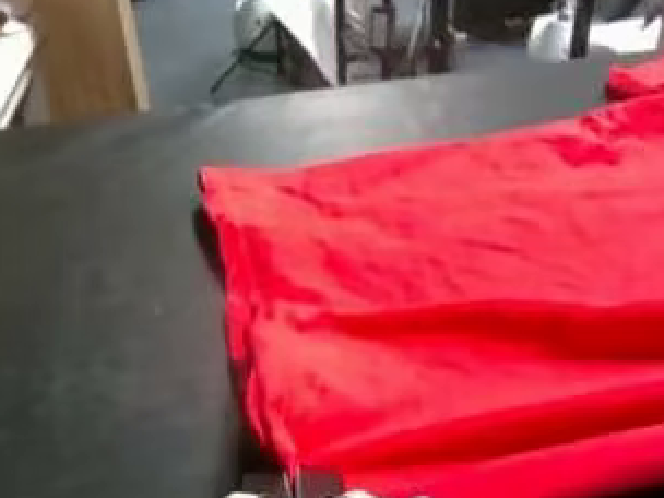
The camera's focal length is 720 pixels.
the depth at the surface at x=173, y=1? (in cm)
~518 centimetres
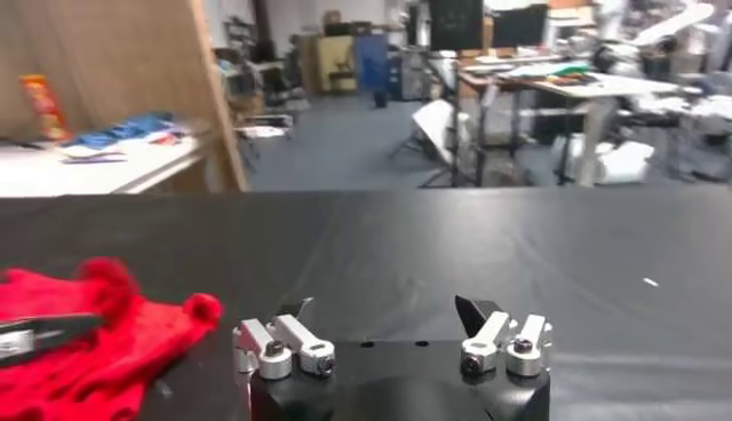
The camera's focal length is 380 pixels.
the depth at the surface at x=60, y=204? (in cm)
~68 centimetres
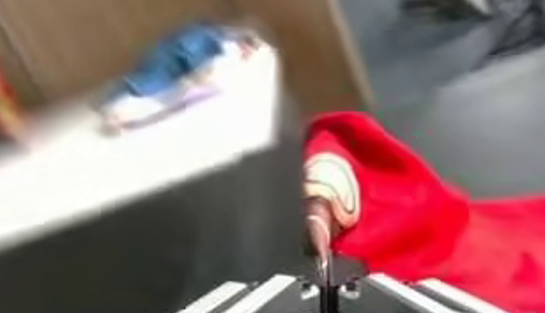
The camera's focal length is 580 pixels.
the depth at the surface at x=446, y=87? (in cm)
~57 centimetres
